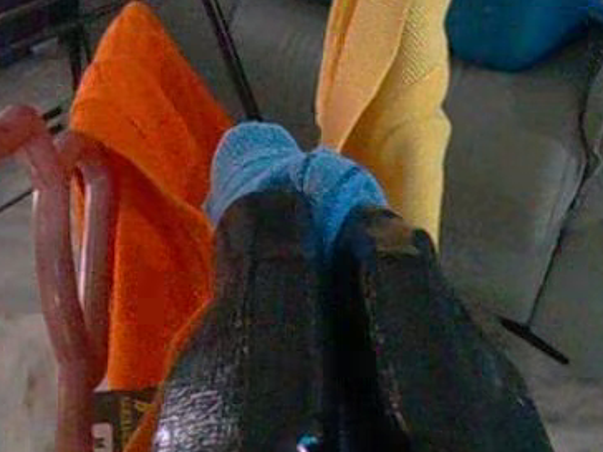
Find the real distance, not the image one, between pixel 310,239 and pixel 535,312. (in centimeters) -> Estimated: 86.1 centimeters.
So how far away from us is pixel 477,350 in this picture (centimeters)? -> About 6.8 centimeters.
camera to pixel 310,239 longer than camera to pixel 535,312? Return a boolean. -> False
Guess how far pixel 333,202 is from the lens. (in centimeters) -> Somewhere near 9.0 centimeters.
I need to know: is pixel 393,371 over 14 centimeters from the camera? Return a boolean. -> False
Which is at a greater distance from the camera, pixel 411,401 or pixel 575,245? -> Pixel 575,245 lies farther out.
Using depth, how far is pixel 333,202 from pixel 575,245 (centimeters)? -> It comes to 75.0 centimeters.
